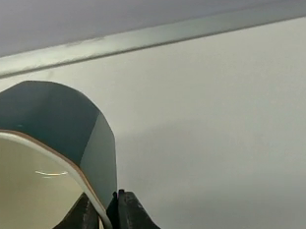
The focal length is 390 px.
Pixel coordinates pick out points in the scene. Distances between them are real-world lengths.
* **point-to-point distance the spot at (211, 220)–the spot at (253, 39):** 18.1 cm
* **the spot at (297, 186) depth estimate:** 35.5 cm
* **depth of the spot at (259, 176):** 35.8 cm
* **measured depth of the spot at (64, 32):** 40.1 cm
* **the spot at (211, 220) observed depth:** 34.6 cm
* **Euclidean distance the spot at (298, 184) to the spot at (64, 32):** 26.9 cm
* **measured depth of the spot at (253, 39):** 39.9 cm
